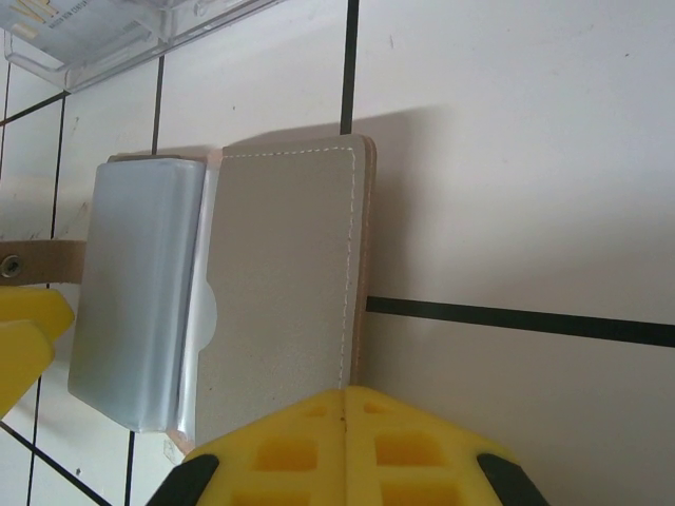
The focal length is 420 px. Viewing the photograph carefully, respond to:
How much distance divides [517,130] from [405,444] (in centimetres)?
6.9

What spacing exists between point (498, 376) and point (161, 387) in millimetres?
110

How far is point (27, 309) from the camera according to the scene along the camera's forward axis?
160 mm

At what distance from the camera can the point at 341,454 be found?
0.063 meters

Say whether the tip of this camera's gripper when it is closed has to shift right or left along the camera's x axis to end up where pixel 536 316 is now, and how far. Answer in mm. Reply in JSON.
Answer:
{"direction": "right", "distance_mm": 39}

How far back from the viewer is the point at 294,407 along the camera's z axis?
0.080 m

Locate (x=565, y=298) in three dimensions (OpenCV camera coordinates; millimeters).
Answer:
(46, 8, 83)

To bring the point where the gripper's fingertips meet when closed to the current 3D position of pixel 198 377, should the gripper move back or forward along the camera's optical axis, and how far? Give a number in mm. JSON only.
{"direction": "forward", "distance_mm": 39}

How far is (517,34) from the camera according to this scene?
0.300 feet

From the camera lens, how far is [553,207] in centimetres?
8.5

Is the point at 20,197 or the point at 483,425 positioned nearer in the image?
the point at 483,425

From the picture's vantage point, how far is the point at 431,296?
0.099 meters

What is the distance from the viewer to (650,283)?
75 millimetres

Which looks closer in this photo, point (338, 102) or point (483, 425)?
point (483, 425)

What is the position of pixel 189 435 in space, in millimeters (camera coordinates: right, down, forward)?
(-49, 59, 136)

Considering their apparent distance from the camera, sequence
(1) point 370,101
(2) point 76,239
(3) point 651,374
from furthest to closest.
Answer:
(2) point 76,239 → (1) point 370,101 → (3) point 651,374

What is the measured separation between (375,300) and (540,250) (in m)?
0.041

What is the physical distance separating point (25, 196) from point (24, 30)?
10.8 cm

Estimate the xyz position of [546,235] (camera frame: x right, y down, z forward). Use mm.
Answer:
(43, -5, 86)

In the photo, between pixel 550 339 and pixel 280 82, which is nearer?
pixel 550 339

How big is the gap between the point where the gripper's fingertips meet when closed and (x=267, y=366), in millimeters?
28

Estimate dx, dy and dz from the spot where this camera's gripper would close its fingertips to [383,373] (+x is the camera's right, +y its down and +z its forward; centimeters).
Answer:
(1.0, -0.5, 1.3)

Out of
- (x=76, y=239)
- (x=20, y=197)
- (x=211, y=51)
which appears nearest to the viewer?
(x=211, y=51)

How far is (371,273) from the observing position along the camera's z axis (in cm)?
10.9

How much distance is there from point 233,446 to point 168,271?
0.295ft

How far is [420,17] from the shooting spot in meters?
0.106

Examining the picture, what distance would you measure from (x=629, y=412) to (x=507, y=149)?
0.057m
